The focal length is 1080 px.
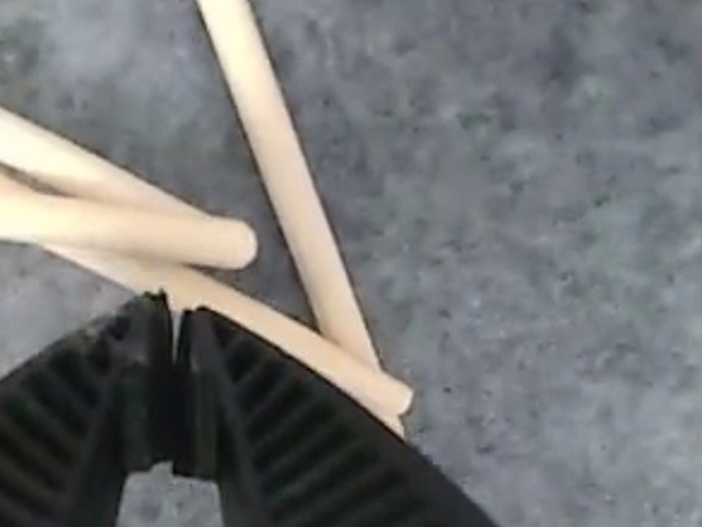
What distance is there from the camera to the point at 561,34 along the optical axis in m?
0.143

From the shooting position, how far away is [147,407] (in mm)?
116

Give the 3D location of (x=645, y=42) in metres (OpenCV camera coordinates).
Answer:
(0.039, -0.029, 0.145)

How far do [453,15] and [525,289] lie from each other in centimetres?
3.9

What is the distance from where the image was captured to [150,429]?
11.7 centimetres

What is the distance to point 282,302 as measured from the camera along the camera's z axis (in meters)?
0.145

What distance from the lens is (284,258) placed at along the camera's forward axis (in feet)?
0.471

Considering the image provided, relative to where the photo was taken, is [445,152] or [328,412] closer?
[328,412]

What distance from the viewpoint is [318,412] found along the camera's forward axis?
10.9 cm

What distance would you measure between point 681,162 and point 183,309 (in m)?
0.070

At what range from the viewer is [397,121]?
0.142 m

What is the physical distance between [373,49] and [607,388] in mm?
58

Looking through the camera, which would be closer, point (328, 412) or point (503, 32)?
point (328, 412)

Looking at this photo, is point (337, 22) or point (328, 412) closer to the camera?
point (328, 412)

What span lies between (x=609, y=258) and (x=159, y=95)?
0.214 feet

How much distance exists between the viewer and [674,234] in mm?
153

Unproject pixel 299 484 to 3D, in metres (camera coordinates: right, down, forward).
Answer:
(-0.005, 0.020, 0.100)

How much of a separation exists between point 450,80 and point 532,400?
47mm

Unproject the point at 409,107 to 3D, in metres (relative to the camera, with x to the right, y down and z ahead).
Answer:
(0.008, -0.020, 0.142)

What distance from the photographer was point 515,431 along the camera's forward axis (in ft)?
0.515

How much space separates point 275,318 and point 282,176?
0.71 inches
